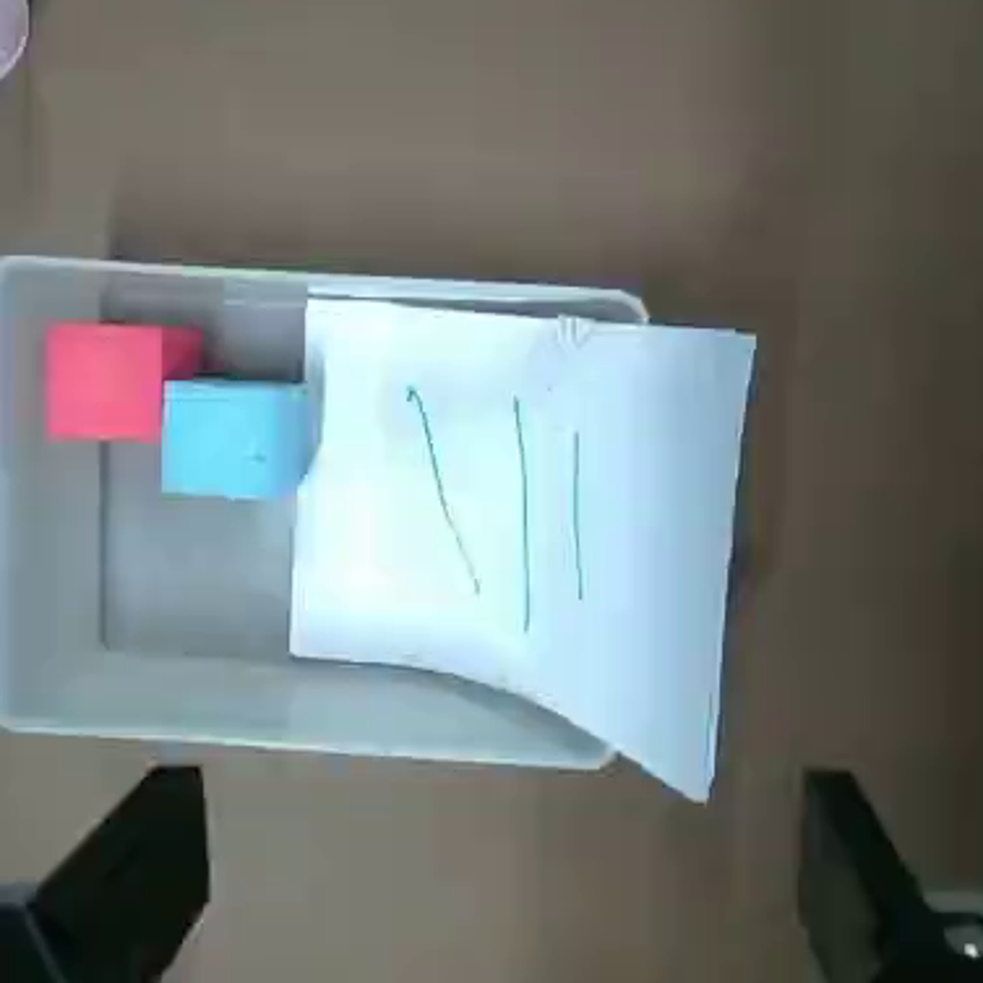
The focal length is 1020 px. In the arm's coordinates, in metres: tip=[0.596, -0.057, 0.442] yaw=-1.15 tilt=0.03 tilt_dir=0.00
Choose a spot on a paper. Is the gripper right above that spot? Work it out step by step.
Paper: pixel (520, 488)
Where the gripper would land: (550, 483)
Gap right in the picture ~ -0.018 m
Gap up in the picture ~ -0.012 m
Picture right, in the arm's axes = (cos(yaw), sin(yaw)) = (cos(-1.15), sin(-1.15)) = (0.408, -0.913)
Picture up, in the arm's axes = (-sin(yaw), cos(yaw)) = (0.913, 0.408)
Move = gap right * picture right + gap up * picture up = -0.018 * (0.408, -0.913) + (-0.012) * (0.913, 0.408) = (-0.018, 0.012) m
Goal = tip + move = (0.596, -0.057) + (-0.018, 0.012) = (0.578, -0.045) m
Length of the move = sqrt((-0.018)**2 + 0.012**2) = 0.022 m
Lined up (within 0.02 m)? 0.022 >= 0.02, so no
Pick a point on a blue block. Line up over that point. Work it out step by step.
Blue block: pixel (235, 436)
Where the gripper would land: (550, 483)
Gap right in the picture ~ -0.168 m
Gap up in the picture ~ 0.025 m
Picture right, in the arm's axes = (cos(yaw), sin(yaw)) = (cos(-1.15), sin(-1.15)) = (0.408, -0.913)
Picture up, in the arm's axes = (-sin(yaw), cos(yaw)) = (0.913, 0.408)
Move = gap right * picture right + gap up * picture up = -0.168 * (0.408, -0.913) + 0.025 * (0.913, 0.408) = (-0.046, 0.164) m
Goal = tip + move = (0.596, -0.057) + (-0.046, 0.164) = (0.550, 0.107) m
Length of the move = sqrt((-0.046)**2 + 0.164**2) = 0.170 m
Lined up already (within 0.02 m)? 0.170 >= 0.02, so no
